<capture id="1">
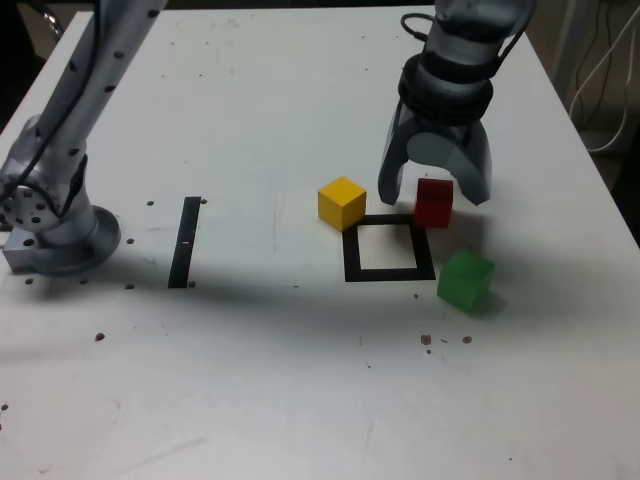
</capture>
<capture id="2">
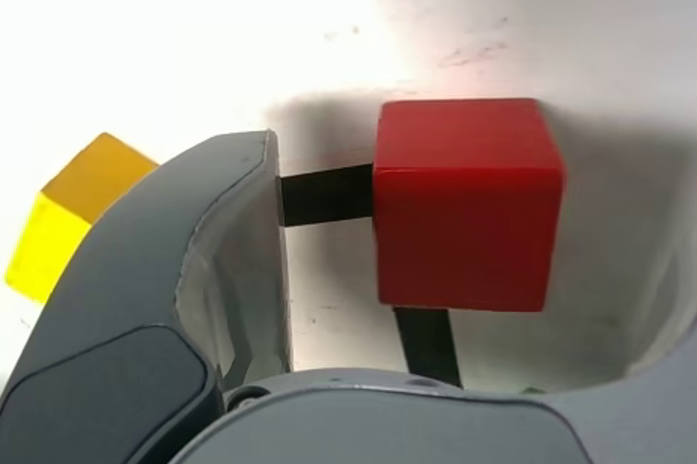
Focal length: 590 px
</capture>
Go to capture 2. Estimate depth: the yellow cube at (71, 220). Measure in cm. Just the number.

15.9

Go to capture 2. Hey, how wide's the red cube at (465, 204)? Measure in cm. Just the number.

3.8

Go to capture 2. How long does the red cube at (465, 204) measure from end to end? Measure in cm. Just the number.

5.4

